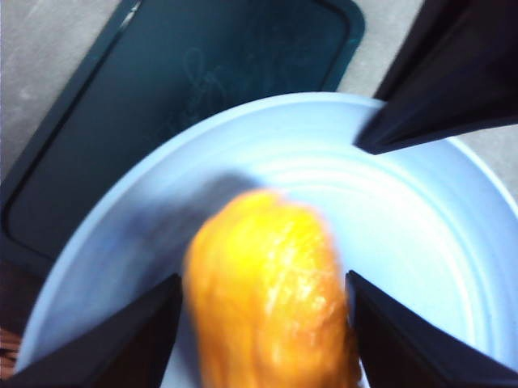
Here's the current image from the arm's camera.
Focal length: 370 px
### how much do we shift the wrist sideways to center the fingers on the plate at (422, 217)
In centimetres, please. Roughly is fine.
right: 7

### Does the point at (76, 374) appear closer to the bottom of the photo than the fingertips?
yes

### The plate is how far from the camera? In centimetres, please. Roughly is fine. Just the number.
16

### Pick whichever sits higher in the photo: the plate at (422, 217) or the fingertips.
the plate at (422, 217)

